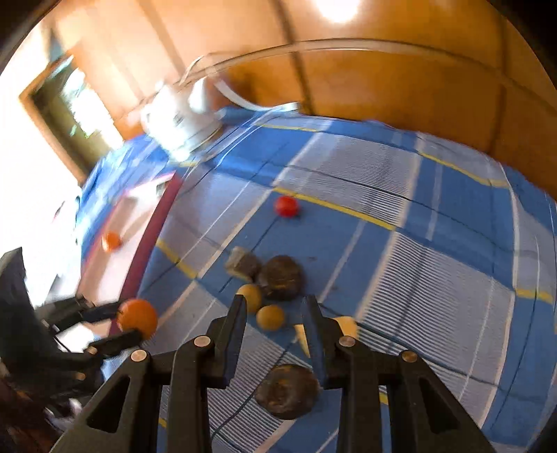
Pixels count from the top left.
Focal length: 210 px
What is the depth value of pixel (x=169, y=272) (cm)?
24.9 cm.
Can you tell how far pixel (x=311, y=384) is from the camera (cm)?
12.8 cm.
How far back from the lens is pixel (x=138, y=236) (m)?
0.317 m.
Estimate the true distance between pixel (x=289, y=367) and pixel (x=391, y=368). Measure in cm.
9.9 cm.
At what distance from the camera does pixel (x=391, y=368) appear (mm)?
64 mm.
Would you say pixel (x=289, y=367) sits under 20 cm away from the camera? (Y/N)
Y.
